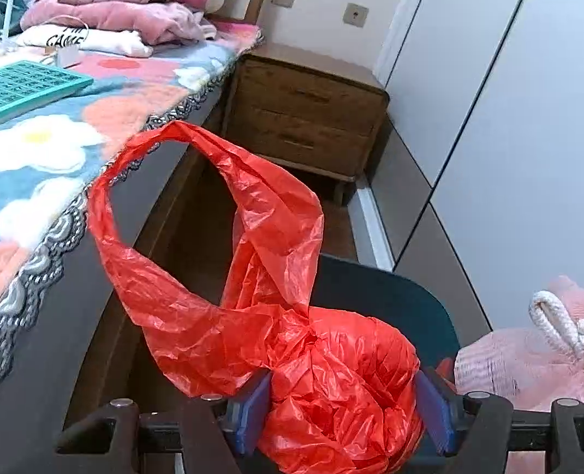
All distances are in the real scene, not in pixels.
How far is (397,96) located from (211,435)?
1373 mm

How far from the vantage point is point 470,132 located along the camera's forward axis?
29.45 inches

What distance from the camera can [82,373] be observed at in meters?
0.41

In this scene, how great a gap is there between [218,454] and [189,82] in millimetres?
781

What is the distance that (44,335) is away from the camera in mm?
290

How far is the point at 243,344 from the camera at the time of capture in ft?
0.46

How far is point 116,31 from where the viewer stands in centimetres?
77.5

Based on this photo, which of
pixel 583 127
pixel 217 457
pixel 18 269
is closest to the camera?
pixel 217 457

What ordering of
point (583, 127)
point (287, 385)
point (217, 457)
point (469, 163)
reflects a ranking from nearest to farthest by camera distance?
point (217, 457) → point (287, 385) → point (583, 127) → point (469, 163)

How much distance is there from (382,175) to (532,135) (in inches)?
28.70

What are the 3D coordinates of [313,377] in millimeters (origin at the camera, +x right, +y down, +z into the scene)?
(6, 45, 128)

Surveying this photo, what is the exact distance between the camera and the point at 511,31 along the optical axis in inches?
25.07

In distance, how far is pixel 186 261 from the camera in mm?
1003

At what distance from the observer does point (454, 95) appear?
0.86 metres

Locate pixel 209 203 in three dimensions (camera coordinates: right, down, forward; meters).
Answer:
(-0.252, -0.104, 1.238)

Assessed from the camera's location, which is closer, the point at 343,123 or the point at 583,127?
the point at 583,127

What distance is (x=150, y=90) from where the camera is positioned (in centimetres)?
63.0

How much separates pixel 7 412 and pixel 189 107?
59.8cm

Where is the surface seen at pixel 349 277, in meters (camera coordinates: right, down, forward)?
(0.060, 0.043, 0.427)

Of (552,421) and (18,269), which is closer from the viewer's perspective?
(552,421)

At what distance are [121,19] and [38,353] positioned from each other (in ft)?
2.53

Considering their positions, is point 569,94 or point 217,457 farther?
point 569,94

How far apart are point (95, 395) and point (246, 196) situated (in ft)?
1.19
